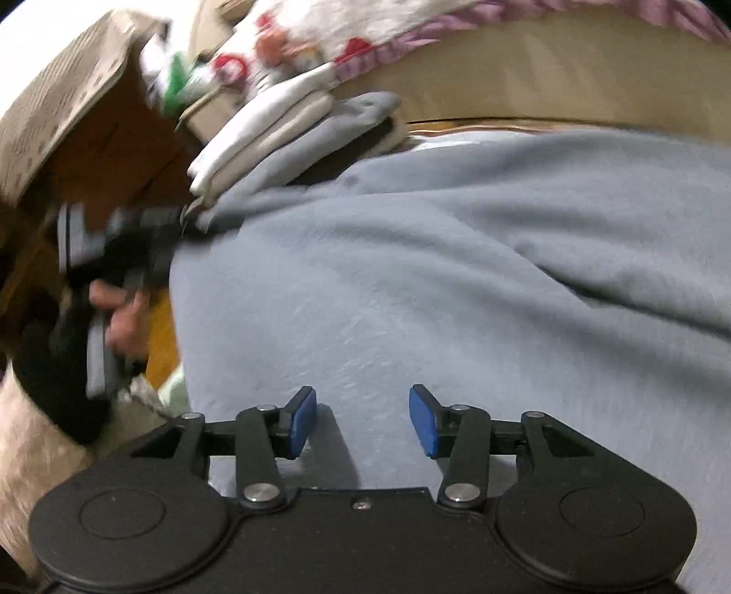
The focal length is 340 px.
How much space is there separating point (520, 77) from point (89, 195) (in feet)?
3.267

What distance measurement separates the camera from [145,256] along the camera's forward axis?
10.16 inches

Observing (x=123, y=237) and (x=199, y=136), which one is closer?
(x=123, y=237)

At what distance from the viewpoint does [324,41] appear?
0.603 m

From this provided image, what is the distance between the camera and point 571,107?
0.369m

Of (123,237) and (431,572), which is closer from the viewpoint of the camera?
(431,572)

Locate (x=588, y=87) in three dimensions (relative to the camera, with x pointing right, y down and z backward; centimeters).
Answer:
(32.1, -33.0, -31.7)

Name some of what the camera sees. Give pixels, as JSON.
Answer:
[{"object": "cardboard box", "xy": [82, 114]}, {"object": "pale blue-grey garment", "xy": [457, 273]}]

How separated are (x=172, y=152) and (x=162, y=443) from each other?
2.974ft

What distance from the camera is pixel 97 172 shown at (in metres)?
0.613

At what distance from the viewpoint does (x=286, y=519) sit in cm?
5.0

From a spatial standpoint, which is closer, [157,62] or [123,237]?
[123,237]

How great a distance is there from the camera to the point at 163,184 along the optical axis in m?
0.736

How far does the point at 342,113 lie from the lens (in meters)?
0.519

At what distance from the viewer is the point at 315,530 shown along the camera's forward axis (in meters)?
0.048

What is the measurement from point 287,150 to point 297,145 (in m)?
0.019

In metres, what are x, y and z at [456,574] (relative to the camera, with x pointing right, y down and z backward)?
(0.014, 0.037, -0.037)

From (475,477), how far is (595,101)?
1.763 feet
